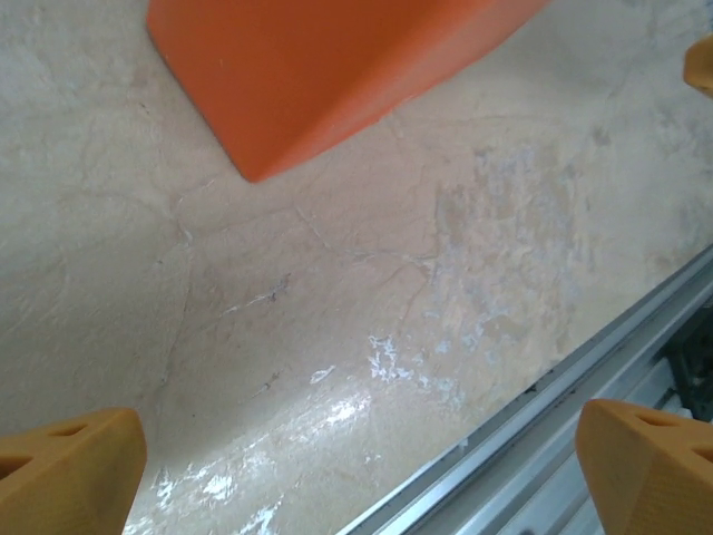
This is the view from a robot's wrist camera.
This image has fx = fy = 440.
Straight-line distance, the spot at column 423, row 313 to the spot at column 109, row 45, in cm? Roughly 16.3 centimetres
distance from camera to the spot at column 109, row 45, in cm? Roughly 14.6 centimetres
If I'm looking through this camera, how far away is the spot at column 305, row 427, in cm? Roughly 16.6 centimetres
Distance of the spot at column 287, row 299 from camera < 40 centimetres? Yes
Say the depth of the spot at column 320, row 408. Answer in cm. Roughly 17.0 centimetres
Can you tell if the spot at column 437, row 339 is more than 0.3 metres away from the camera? No
